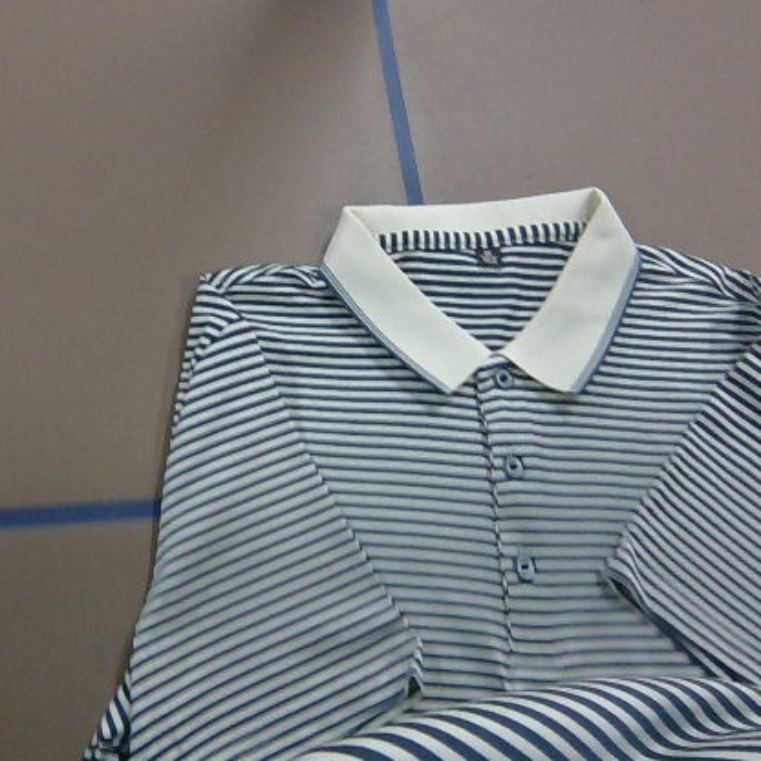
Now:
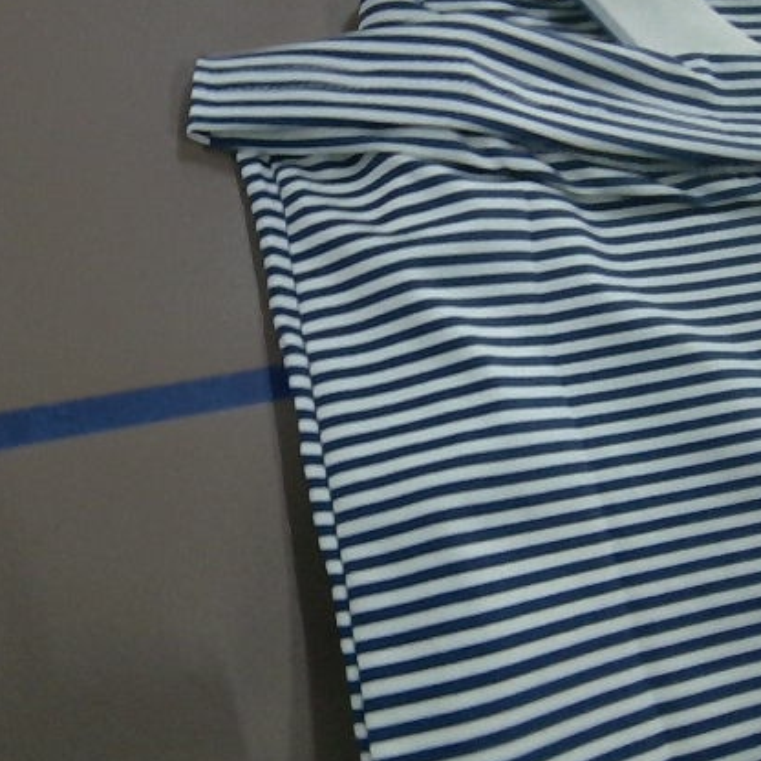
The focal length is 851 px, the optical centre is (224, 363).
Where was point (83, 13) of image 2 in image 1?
[30, 279]
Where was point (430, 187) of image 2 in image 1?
[204, 408]
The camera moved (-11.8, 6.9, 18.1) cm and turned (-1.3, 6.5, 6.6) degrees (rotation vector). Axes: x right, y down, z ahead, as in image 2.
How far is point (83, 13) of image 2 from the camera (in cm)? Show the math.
Same point in image 1: (30, 279)
Lens distortion: small
Corrected for the turn = (30, 279) rotated by (1.3, -6.5, -6.6) degrees = (-85, 286)
Shift in y = 286 - 13 = 273 px
Pixels from centre = 286 - 363 = -77 px
Depth = (focal length × move down - pixels from centre × move ahead) / shift = (851 × 6.9 - (-77) × 18.1) / 273 = (5871.9 - (-1393.7)) / 273 = 7265.6 / 273 = 26.6 cm
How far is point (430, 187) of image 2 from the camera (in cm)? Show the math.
Same point in image 1: (204, 408)
Lens distortion: small
Corrected for the turn = (204, 408) rotated by (1.3, -6.5, -6.6) degrees = (111, 397)
Shift in x = 111 - 430 = -319 px
Pixels from centre = 111 - 224 = -113 px
Depth = (focal length × move right - pixels from centre × move ahead) / shift = (851 × (-11.8) - (-113) × 18.1) / (-319) = (-10041.8 - (-2045.3)) / (-319) = -7996.5 / (-319) = 25.1 cm
